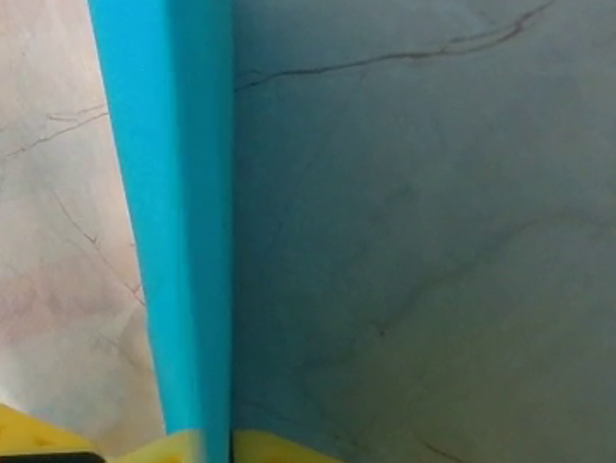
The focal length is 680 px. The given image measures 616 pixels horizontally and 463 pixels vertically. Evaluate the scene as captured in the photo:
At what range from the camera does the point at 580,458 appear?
0.075 m

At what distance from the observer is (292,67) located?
8.5cm

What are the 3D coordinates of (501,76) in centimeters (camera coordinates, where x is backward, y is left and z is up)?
(-6.8, -1.8, 1.5)

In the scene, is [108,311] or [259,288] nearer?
[259,288]

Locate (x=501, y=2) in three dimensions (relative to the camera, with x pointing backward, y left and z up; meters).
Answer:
(-0.066, -0.018, 0.022)

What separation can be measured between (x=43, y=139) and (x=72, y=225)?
0.019 m

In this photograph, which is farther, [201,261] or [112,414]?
[112,414]

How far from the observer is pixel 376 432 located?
0.094m

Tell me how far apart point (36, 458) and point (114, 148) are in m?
0.067

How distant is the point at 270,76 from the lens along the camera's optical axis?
0.088 metres

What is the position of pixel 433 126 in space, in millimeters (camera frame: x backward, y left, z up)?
(-74, -13, 11)

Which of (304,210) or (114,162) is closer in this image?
(304,210)

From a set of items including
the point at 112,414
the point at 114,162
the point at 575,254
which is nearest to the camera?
the point at 575,254

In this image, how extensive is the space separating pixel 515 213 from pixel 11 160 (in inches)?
4.72

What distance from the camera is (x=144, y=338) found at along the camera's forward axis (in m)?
0.129

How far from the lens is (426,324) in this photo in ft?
0.271

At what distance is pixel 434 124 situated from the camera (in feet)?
0.243

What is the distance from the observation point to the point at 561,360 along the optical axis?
73 millimetres

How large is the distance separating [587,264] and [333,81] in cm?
3.4

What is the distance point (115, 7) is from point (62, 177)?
0.143 ft

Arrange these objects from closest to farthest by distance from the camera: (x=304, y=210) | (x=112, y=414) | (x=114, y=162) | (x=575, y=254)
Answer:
(x=575, y=254)
(x=304, y=210)
(x=114, y=162)
(x=112, y=414)

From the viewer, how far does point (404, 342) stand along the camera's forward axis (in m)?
0.086

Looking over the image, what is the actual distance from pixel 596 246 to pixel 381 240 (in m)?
0.024
